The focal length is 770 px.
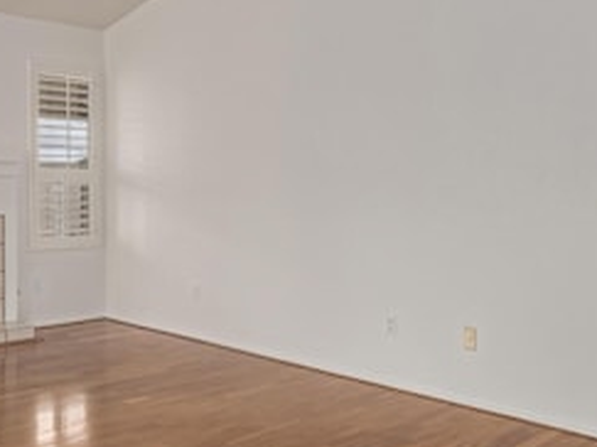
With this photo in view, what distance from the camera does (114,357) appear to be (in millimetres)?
5630

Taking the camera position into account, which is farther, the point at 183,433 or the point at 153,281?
the point at 153,281

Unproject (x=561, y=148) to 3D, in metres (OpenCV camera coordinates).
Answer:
(1.33, -0.39, 3.85)

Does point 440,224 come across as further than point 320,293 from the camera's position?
No

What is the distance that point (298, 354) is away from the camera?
5.38 m

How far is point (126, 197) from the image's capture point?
693cm

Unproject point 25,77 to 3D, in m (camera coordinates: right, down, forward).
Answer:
(-2.33, -1.26, 6.59)

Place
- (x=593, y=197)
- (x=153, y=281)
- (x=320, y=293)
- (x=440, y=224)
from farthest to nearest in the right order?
(x=153, y=281)
(x=320, y=293)
(x=440, y=224)
(x=593, y=197)

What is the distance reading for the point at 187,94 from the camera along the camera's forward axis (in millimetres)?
6206

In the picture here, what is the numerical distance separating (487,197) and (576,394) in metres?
1.10

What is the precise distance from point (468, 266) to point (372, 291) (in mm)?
763

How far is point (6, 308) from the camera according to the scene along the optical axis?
21.1 ft

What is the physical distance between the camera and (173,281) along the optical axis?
21.2 ft

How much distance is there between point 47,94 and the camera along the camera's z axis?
6769mm

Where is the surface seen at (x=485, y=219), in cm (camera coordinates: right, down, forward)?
(103, -3, 420)

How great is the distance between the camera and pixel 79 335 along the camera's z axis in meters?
6.46

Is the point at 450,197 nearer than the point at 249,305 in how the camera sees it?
Yes

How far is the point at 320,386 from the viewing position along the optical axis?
15.8 feet

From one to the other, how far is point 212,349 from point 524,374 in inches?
100

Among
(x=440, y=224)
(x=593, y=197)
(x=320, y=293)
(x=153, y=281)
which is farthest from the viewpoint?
(x=153, y=281)

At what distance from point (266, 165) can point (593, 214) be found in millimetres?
2489

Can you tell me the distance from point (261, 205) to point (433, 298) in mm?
1630

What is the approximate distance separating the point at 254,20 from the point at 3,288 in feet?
9.89
